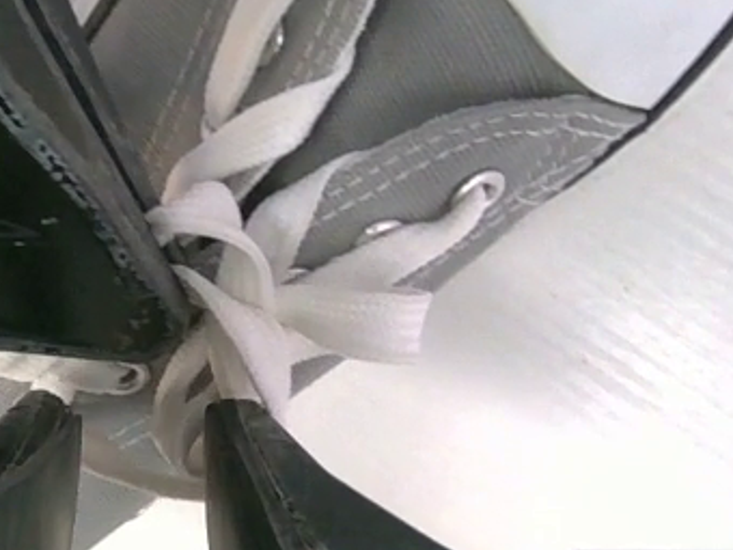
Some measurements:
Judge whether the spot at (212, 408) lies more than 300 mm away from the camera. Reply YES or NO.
NO
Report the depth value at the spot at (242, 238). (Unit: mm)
~133 mm
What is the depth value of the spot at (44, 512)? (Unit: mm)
~117 mm
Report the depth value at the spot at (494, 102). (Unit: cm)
~14.9 cm
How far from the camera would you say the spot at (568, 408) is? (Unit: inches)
~8.7 in
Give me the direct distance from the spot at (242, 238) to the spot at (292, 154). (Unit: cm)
~2.2 cm
